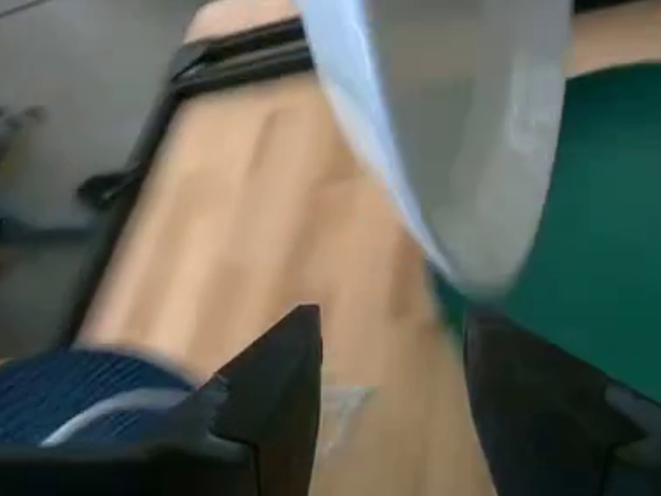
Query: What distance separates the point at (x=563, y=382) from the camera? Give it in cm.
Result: 7.3 centimetres
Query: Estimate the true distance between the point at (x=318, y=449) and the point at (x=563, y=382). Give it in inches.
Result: 13.0 inches
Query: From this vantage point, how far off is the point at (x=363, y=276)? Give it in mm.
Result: 436 millimetres
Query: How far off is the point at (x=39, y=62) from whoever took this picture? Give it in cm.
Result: 311.3 centimetres
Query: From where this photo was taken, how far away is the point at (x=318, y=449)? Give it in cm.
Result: 38.1 centimetres
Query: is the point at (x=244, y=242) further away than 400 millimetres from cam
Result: yes
